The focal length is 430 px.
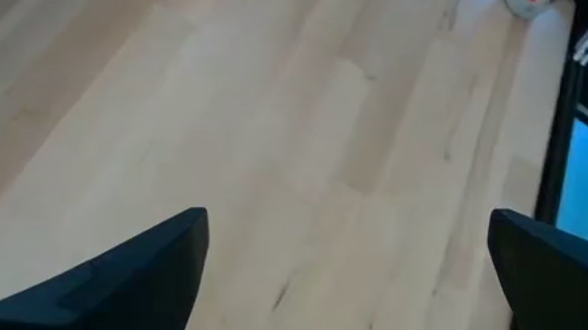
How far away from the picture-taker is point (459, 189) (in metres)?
0.464

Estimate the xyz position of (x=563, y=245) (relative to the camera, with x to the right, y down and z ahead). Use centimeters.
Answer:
(5.1, 1.5, 8.1)

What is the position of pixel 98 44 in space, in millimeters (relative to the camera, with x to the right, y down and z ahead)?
(-180, -111, 399)

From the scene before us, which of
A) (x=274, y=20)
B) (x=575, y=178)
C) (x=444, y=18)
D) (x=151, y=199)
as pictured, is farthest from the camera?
(x=575, y=178)

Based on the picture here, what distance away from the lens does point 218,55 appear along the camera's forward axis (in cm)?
43.0

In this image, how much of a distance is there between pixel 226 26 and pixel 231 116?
101 mm

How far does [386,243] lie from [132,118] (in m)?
0.265

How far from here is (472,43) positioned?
53.2 cm

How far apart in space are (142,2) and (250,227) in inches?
9.65

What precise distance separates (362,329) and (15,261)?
0.290m

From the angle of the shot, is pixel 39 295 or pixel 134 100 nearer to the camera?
pixel 39 295

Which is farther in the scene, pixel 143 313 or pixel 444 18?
pixel 444 18

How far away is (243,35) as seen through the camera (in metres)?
0.444

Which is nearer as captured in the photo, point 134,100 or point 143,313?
point 143,313

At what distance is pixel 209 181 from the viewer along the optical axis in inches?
15.46

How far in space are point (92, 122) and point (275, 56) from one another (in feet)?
0.611

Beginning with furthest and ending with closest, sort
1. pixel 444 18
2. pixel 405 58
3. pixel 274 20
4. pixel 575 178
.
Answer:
pixel 575 178 → pixel 444 18 → pixel 405 58 → pixel 274 20

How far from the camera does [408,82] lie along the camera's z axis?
486 millimetres

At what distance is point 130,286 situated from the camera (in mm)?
71

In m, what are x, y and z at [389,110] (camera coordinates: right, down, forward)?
(0.104, -0.060, 0.467)

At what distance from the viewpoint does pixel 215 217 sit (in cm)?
38.5

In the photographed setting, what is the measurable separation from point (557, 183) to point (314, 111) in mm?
309

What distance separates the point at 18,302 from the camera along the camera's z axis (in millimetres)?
63
